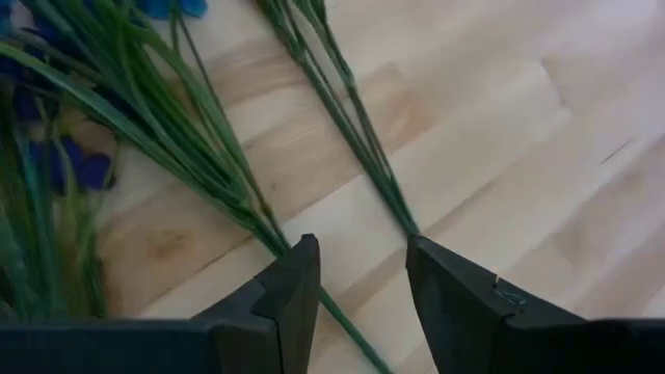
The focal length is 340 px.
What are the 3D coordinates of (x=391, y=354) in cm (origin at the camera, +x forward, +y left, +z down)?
(16.7, -2.8, 8.2)

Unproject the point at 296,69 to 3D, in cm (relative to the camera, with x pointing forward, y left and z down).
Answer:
(17.3, 2.0, -6.2)

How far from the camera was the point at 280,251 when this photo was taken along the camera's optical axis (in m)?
0.16

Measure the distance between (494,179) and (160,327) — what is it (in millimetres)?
194

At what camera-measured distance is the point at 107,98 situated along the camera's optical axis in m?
0.13

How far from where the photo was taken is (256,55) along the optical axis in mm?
168

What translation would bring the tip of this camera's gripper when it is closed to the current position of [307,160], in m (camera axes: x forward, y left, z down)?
(0.059, 0.024, -0.034)

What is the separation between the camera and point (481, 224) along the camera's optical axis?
0.19 metres

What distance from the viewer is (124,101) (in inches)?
5.20

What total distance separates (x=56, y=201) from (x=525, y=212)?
23.2 cm

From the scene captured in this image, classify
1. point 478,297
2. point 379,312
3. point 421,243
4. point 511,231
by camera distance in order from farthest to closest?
1. point 511,231
2. point 379,312
3. point 421,243
4. point 478,297

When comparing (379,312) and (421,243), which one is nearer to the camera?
(421,243)

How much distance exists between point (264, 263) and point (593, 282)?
19.7 cm

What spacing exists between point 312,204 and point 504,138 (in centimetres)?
12.2

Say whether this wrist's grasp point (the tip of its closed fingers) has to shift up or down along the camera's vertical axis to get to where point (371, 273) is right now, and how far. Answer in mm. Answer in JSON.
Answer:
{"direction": "down", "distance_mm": 23}

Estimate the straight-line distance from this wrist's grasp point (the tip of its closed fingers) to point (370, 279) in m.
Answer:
0.07

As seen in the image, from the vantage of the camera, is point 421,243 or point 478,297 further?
point 421,243

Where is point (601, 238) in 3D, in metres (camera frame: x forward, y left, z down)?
(0.208, -0.166, 0.030)

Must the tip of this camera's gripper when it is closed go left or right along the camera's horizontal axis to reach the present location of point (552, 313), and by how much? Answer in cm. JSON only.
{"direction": "right", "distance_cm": 2.9}

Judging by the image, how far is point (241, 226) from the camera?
0.16m

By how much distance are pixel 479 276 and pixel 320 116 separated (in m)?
0.12

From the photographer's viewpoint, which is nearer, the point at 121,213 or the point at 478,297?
the point at 478,297

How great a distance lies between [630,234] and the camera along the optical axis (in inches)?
8.42

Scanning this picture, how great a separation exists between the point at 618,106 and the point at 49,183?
0.32m

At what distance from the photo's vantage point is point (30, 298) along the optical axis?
0.418ft

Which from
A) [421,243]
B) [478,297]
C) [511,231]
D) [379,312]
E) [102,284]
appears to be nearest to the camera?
[478,297]

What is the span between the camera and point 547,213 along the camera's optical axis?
20.0 centimetres
